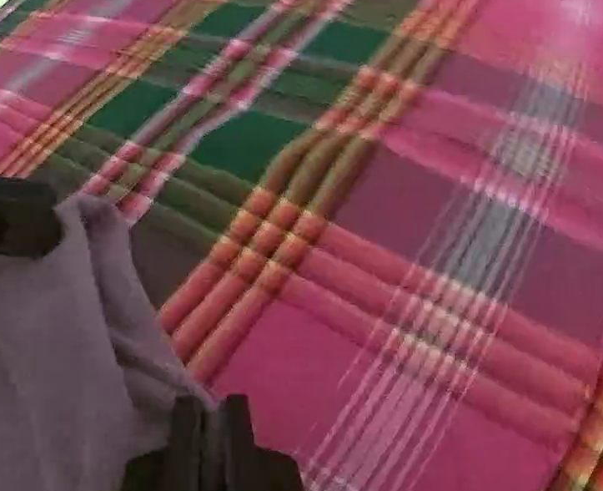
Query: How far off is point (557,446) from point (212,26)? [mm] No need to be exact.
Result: 262 mm
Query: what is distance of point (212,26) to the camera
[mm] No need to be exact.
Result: 271 mm
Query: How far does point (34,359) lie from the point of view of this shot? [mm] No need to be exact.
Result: 137 mm
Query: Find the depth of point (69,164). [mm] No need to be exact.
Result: 221 mm
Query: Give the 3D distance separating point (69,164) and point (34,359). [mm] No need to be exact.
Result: 116 mm
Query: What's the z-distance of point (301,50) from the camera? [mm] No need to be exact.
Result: 242 mm
